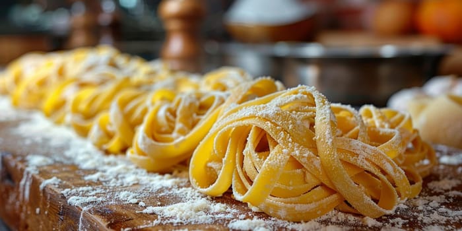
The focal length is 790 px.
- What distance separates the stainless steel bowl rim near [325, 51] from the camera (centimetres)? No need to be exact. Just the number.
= 82
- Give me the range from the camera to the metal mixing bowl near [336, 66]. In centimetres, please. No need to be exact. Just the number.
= 78
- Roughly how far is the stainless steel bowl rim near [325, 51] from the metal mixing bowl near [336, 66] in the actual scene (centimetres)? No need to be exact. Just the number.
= 5
